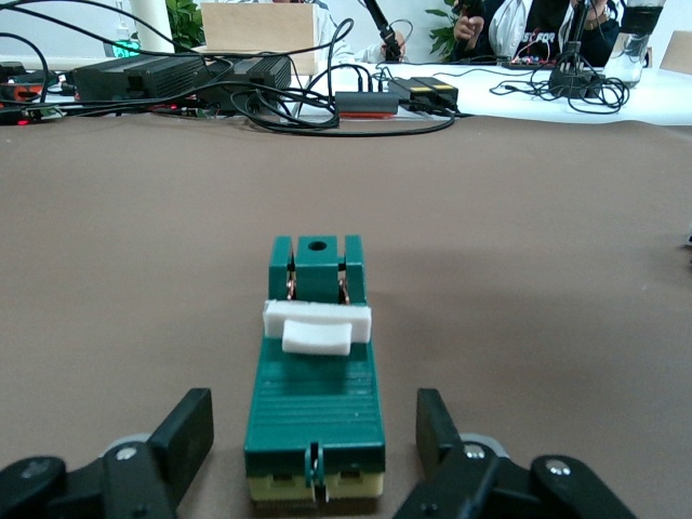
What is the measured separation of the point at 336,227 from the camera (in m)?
0.311

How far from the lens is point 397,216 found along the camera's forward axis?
32.6cm

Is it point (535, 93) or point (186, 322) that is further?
point (535, 93)

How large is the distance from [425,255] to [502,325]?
7.6cm

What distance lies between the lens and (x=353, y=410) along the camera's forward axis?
13.7 centimetres

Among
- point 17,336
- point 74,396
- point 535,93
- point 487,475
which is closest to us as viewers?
point 487,475

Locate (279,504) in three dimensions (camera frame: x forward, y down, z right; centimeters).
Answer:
(13.9, 8.0, -2.3)

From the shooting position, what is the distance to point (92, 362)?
0.193 m

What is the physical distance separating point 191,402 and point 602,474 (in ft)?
0.483

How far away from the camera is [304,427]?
0.132m

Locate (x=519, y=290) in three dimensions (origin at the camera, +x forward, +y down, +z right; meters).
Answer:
(0.246, 0.015, 0.100)

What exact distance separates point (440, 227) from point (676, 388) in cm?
17.1

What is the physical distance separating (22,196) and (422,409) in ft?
1.254

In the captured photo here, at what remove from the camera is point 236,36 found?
969mm

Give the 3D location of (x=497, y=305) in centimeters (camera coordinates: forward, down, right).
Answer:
(23.3, 2.3, 8.3)

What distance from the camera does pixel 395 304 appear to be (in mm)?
233

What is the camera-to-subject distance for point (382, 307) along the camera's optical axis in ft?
0.755

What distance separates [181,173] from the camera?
0.401 meters

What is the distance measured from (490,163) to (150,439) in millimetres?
409

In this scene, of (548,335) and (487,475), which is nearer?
(487,475)

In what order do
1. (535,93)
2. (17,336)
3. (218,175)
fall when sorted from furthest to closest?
(535,93)
(218,175)
(17,336)

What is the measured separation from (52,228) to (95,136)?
0.253 metres

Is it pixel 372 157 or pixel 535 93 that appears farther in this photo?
pixel 535 93
